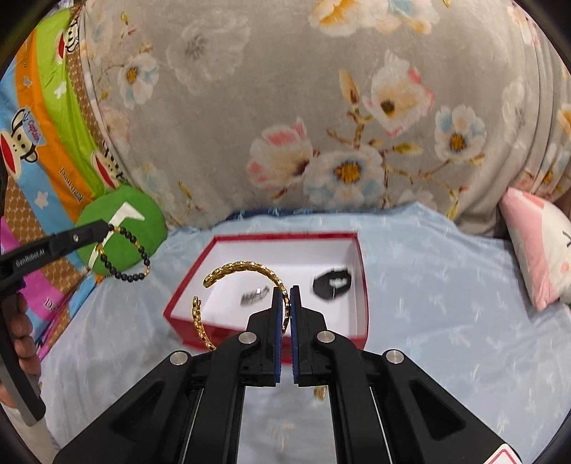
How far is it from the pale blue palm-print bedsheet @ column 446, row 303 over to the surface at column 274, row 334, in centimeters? Approximately 42.6 centimeters.
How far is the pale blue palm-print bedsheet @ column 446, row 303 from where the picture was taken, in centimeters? Close to 34.6 centimeters.
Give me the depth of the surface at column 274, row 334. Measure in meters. It's roughly 0.085 meters from the lens.
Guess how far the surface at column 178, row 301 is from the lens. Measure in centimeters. About 36.2 centimeters.
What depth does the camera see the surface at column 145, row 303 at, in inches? Roughly 18.1 inches.
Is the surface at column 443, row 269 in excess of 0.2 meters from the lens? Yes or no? Yes
